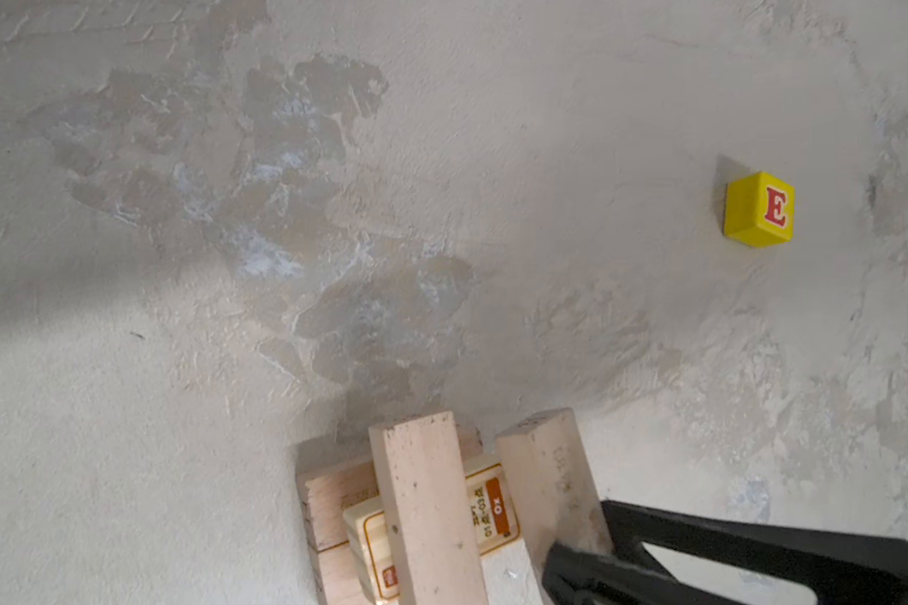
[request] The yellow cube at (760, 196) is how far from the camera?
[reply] Its depth is about 11.8 inches.
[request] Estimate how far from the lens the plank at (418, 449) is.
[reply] That's 6.9 inches.
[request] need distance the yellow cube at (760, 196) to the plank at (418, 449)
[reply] Approximately 9.7 inches.
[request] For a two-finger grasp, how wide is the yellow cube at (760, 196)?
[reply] 1.3 inches wide.
